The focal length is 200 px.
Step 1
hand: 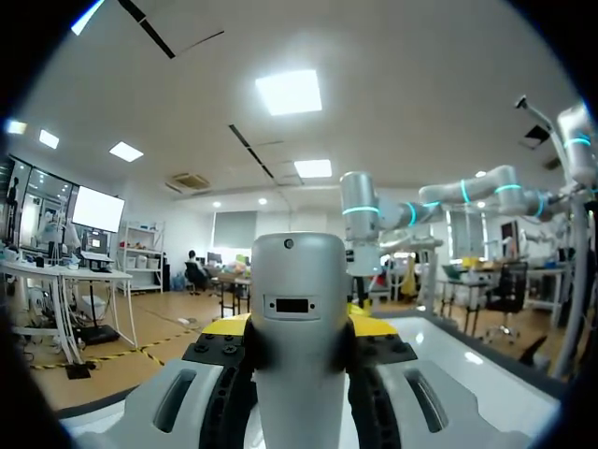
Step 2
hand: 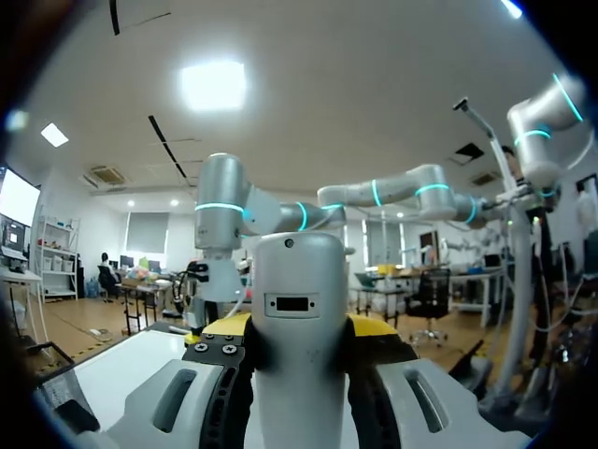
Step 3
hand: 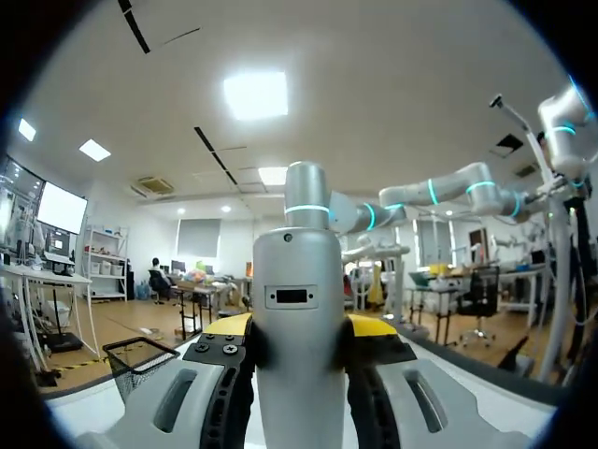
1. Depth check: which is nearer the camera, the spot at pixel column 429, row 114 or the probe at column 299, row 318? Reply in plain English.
The probe at column 299, row 318.
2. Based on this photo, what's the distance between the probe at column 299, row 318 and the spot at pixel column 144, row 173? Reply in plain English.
Close to 4.20m.
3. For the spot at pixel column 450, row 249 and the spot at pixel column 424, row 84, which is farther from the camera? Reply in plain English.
The spot at pixel column 450, row 249, I'd say.
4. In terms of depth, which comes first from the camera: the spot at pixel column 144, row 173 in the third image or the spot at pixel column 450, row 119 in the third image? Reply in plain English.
The spot at pixel column 450, row 119 in the third image is the nearer one.
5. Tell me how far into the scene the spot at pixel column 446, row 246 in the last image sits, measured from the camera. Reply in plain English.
Roughly 4.04m.
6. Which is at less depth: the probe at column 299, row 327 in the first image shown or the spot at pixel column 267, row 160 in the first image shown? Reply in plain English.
Should be the probe at column 299, row 327 in the first image shown.
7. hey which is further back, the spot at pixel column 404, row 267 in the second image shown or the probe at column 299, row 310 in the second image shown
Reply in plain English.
The more distant is the spot at pixel column 404, row 267 in the second image shown.
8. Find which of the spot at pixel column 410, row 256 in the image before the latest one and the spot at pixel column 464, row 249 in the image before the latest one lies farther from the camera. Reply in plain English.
The spot at pixel column 410, row 256 in the image before the latest one, by depth.
